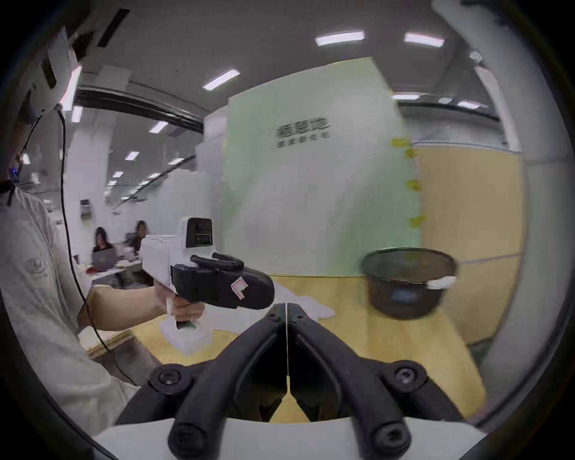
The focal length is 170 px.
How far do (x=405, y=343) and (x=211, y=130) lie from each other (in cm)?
183.7

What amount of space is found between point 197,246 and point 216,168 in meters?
1.112

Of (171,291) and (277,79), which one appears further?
(277,79)

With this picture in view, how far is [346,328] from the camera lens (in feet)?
1.434

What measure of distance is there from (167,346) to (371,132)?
4.133 ft

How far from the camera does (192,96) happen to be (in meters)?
4.024

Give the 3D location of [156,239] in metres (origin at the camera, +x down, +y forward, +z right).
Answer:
(0.012, 0.182, -0.173)

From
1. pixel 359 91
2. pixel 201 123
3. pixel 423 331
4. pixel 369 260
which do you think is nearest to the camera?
pixel 423 331

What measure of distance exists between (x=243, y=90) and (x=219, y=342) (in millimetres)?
6465

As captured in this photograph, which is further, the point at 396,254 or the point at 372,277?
the point at 396,254

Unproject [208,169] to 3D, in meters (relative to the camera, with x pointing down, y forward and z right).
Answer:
(-0.516, 1.279, -0.663)

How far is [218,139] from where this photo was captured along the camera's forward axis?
1.237 metres

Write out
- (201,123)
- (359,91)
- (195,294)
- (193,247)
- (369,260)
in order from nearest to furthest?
1. (195,294)
2. (193,247)
3. (369,260)
4. (359,91)
5. (201,123)

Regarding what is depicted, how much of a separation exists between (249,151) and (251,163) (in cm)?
8.8

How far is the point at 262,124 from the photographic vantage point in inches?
38.41

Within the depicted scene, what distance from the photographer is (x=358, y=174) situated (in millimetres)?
780

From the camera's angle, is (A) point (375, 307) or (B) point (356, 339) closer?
(B) point (356, 339)

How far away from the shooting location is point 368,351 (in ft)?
1.066

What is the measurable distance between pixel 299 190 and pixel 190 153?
6.038m

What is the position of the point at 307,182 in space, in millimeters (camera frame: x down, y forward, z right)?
(-252, 878, 105)

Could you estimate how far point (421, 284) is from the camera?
33.2 centimetres

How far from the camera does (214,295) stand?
15.9 centimetres

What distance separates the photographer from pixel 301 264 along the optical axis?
897mm
